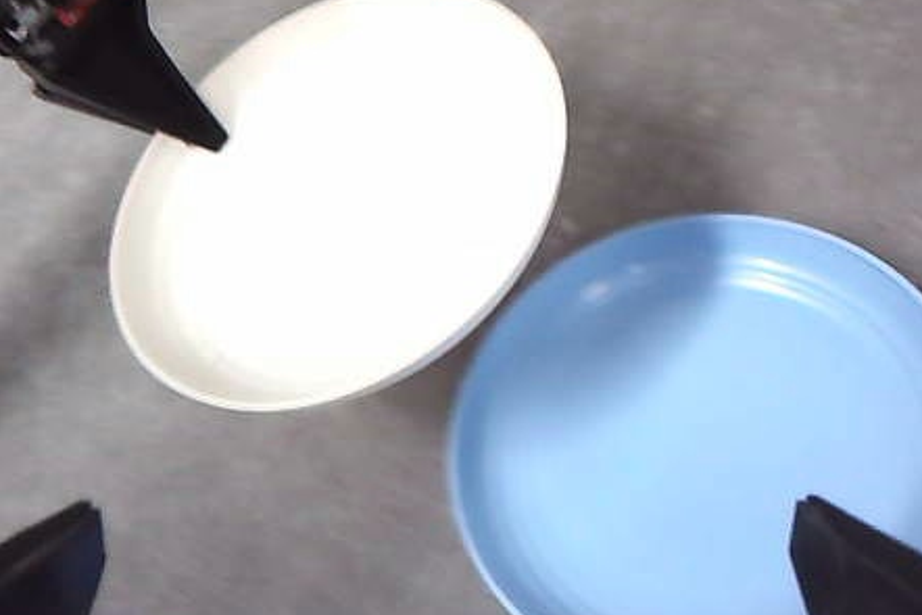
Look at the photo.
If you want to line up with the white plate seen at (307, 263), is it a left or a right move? left
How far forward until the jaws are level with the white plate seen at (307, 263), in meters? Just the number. 0.264
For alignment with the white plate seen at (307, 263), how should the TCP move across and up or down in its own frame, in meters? 0.058 to the left, 0.053 down
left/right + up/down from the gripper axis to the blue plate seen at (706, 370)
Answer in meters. 0.109 to the right, 0.097 down
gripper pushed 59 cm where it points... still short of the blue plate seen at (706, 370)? nope
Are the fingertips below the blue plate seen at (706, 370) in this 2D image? yep
